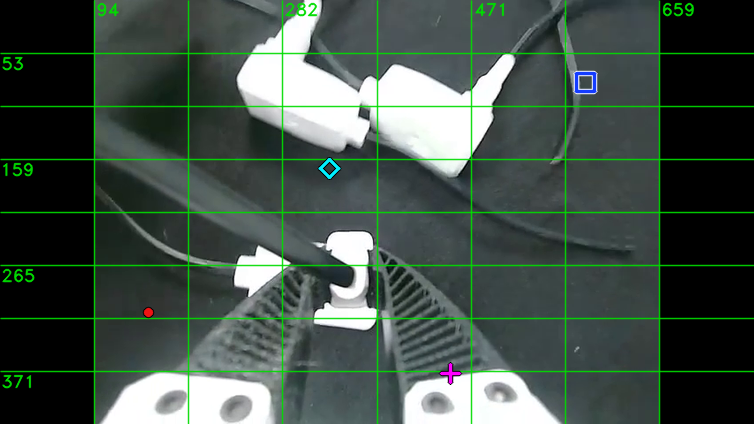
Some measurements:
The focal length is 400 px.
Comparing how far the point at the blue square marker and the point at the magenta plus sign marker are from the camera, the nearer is the point at the magenta plus sign marker.
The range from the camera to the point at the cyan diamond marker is 18 centimetres.
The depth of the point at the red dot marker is 16 centimetres.
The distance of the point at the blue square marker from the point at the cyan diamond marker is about 13 centimetres.
